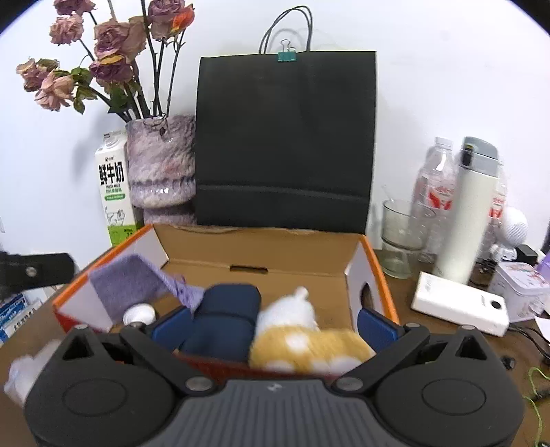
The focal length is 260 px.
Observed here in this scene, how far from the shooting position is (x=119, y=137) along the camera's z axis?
387mm

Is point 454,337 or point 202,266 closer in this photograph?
point 454,337

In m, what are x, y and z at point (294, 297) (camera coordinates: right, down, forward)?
(0.019, 0.051, 0.261)

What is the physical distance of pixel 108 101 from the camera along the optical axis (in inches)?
12.05

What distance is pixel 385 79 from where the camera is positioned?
340 mm

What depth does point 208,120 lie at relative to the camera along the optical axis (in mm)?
325

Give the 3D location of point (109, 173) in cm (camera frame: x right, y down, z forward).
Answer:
(-31.2, -14.1, 39.3)

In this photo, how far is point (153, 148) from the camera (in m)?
0.339

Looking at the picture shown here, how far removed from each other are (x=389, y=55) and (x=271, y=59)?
216 millimetres

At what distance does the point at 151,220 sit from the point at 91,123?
36.5cm

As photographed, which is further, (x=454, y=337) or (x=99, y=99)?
(x=99, y=99)

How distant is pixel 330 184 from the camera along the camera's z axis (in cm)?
33.0

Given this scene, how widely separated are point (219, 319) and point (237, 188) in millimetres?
194

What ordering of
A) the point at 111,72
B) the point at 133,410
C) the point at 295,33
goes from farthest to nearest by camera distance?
1. the point at 295,33
2. the point at 111,72
3. the point at 133,410

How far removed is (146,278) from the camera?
0.268 meters

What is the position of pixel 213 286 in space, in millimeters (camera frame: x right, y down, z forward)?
(-76, 47, 306)

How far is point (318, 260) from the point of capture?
0.371m

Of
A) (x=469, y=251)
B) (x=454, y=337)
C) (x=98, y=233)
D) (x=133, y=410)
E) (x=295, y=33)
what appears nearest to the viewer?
(x=133, y=410)

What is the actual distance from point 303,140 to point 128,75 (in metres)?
0.267

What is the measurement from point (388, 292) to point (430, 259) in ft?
0.809

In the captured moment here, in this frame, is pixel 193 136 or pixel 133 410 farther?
pixel 193 136

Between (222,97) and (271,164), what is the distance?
12.3 cm

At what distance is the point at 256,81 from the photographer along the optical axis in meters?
0.299
